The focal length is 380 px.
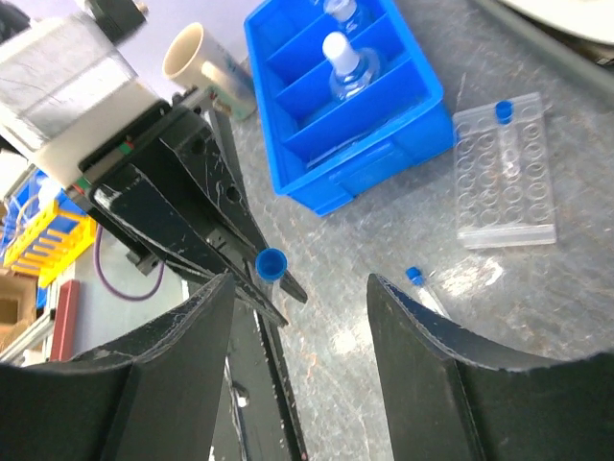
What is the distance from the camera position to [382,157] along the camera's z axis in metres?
0.379

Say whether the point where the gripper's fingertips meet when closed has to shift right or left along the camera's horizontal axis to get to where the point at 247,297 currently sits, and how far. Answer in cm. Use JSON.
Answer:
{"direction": "left", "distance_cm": 3.0}

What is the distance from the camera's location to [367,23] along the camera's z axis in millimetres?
471

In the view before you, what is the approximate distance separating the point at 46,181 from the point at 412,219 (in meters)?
0.879

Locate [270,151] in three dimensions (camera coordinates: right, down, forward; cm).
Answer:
(-4.2, -9.5, 44.4)

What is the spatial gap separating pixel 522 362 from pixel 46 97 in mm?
138

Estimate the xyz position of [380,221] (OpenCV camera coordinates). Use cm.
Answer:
(8.6, -1.1, 42.8)

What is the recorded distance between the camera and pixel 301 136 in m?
0.464

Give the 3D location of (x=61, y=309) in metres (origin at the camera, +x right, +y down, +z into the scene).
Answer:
(-0.496, 0.160, 0.757)

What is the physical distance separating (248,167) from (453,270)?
358mm

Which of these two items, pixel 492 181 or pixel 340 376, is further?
pixel 340 376

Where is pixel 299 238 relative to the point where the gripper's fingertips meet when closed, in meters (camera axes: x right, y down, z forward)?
(-0.005, -0.011, 0.341)

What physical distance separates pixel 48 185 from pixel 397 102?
819mm

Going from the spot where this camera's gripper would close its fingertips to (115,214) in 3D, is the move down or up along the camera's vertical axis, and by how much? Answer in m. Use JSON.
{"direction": "up", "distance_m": 0.028}

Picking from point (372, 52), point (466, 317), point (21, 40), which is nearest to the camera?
point (21, 40)

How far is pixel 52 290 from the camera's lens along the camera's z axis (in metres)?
0.874

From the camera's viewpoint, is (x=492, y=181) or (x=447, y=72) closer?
(x=492, y=181)

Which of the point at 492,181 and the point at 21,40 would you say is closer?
the point at 21,40

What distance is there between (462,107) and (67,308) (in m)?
0.799

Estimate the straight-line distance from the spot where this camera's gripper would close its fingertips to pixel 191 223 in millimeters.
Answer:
87

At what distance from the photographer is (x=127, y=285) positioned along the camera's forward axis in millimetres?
690

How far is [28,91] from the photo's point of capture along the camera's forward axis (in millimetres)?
108

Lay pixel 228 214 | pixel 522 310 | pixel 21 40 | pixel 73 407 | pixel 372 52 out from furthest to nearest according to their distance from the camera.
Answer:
pixel 372 52 → pixel 522 310 → pixel 228 214 → pixel 21 40 → pixel 73 407

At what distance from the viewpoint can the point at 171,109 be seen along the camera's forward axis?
0.588 ft

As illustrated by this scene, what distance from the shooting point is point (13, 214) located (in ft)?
3.223

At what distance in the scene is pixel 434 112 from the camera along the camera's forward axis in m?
0.352

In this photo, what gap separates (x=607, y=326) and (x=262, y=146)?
1.567 feet
